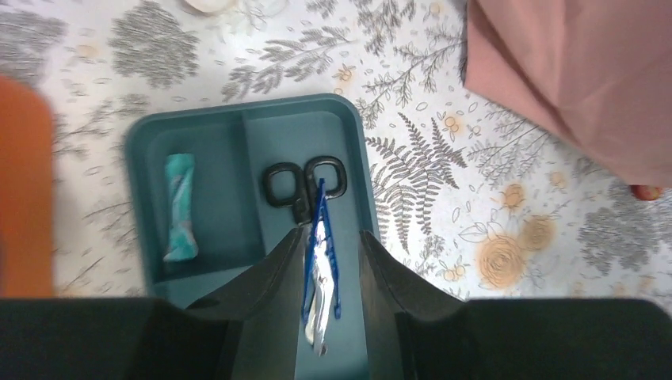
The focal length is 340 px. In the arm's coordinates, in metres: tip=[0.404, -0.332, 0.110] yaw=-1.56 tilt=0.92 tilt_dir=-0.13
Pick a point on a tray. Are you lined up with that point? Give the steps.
Tray: pixel (238, 107)
Where the gripper would land, going straight down: (308, 223)
Gap right in the picture: about -0.050 m
Gap up in the picture: about 0.079 m
Picture right, in the arm's axes = (cos(yaw), sin(yaw)) = (cos(-1.56), sin(-1.56)) = (0.011, -1.000)
Picture up, in the arm's axes = (-sin(yaw), cos(yaw)) = (1.000, 0.011)
Move = gap right * picture right + gap up * picture up = -0.050 * (0.011, -1.000) + 0.079 * (1.000, 0.011) = (0.078, 0.051) m
New position = tip + move = (0.404, -0.332) + (0.078, 0.051) = (0.482, -0.281) m
Distance to move = sqrt(0.078^2 + 0.051^2) = 0.093 m
Lined up (within 0.02 m)? 0.093 >= 0.02, so no
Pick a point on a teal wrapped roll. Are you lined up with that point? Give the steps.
Teal wrapped roll: pixel (178, 207)
Where the gripper would land, going straight down: (308, 223)
Gap right in the picture: about -0.090 m
Gap up in the picture: about 0.011 m
Picture right, in the arm's axes = (cos(yaw), sin(yaw)) = (cos(-1.56), sin(-1.56)) = (0.011, -1.000)
Picture up, in the arm's axes = (-sin(yaw), cos(yaw)) = (1.000, 0.011)
Move = gap right * picture right + gap up * picture up = -0.090 * (0.011, -1.000) + 0.011 * (1.000, 0.011) = (0.010, 0.090) m
New position = tip + move = (0.404, -0.332) + (0.010, 0.090) = (0.414, -0.242) m
Distance to move = sqrt(0.010^2 + 0.090^2) = 0.091 m
Lined up (within 0.02 m)? 0.091 >= 0.02, so no
